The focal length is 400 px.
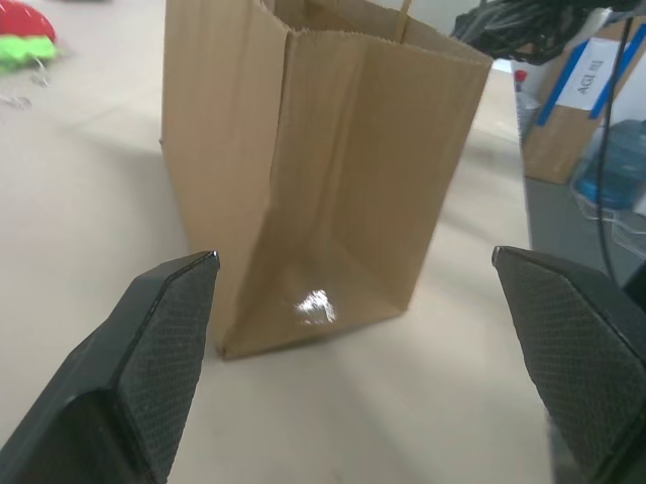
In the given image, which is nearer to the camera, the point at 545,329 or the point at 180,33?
the point at 545,329

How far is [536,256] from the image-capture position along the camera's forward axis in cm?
8.6

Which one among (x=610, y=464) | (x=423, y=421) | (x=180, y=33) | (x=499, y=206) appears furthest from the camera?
(x=499, y=206)

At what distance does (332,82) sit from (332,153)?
2.9 cm

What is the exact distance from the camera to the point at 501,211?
0.326 m

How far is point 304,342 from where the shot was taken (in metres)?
0.200

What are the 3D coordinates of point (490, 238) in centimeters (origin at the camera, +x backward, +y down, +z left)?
(-29.3, -0.3, -12.4)

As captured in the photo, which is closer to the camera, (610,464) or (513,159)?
(610,464)

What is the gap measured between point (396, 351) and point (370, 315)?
0.075 feet

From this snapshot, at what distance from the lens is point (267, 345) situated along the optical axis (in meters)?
0.187

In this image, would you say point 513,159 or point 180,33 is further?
point 513,159

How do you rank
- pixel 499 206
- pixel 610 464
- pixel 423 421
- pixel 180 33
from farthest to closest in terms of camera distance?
pixel 499 206
pixel 180 33
pixel 423 421
pixel 610 464

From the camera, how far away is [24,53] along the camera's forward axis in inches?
15.64

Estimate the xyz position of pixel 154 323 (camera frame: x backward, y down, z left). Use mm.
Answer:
(-65, 13, 28)

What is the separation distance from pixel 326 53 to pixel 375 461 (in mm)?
152

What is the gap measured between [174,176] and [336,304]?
0.504ft

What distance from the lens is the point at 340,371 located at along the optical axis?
0.189m

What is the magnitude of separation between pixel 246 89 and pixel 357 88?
0.132 feet

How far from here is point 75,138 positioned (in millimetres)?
326

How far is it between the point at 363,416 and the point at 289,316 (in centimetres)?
5.6

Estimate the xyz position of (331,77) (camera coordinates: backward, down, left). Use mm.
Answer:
(-129, -54, -3)

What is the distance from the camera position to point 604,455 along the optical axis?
63mm

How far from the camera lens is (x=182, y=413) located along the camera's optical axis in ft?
0.239
